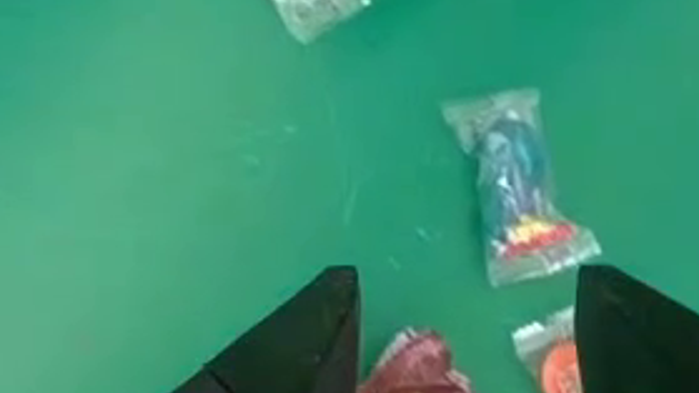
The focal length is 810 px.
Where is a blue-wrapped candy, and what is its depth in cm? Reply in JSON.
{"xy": [537, 244], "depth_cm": 27.2}
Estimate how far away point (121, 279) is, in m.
0.244
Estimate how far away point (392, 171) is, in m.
0.281
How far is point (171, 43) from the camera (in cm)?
27.4
